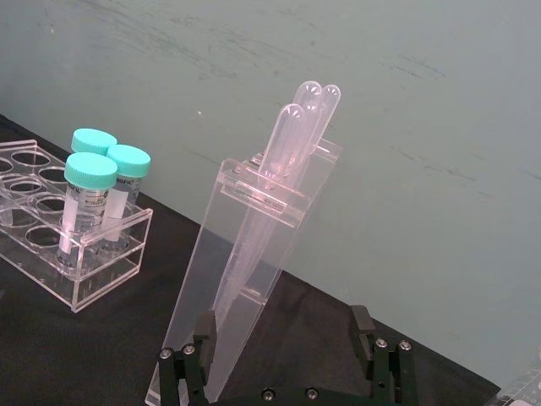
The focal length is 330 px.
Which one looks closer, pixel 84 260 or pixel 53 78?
pixel 84 260

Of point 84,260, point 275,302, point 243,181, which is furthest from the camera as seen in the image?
point 275,302

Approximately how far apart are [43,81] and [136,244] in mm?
724

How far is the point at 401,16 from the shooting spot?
0.525 metres

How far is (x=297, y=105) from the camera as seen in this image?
154mm

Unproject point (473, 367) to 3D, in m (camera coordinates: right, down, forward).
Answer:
(0.424, 0.340, 0.683)

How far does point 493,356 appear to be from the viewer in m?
0.661

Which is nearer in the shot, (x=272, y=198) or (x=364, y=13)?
(x=272, y=198)

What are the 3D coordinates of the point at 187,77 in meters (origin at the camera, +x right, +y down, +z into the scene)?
(-0.168, -0.260, 0.681)

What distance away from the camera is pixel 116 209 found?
0.279 meters

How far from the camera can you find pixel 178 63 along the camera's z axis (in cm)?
67.6

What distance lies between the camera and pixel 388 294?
27.32 inches

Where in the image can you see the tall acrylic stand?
(253, 254)

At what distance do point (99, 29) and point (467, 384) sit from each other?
88.8 centimetres

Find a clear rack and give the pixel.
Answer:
(60, 242)

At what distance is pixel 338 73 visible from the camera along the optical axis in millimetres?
583

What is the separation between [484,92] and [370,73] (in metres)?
0.180

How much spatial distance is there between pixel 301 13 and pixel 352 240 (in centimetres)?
43.4

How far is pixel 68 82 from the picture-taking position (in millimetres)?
777
